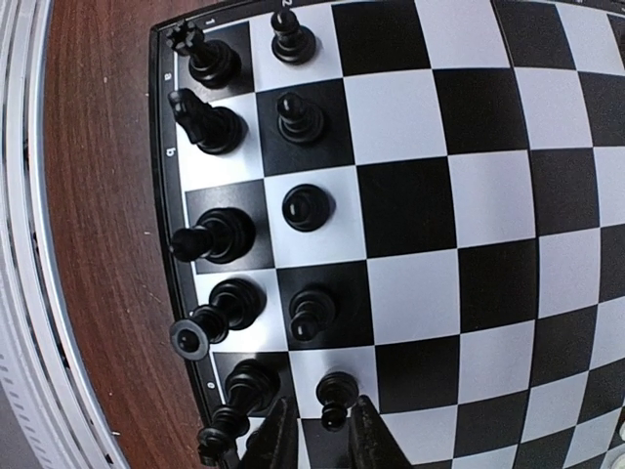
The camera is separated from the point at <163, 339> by 142 mm.
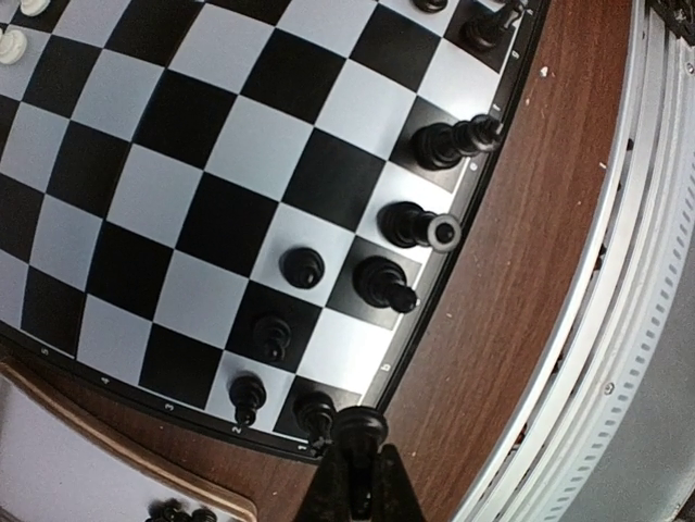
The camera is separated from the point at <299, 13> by 119 mm.
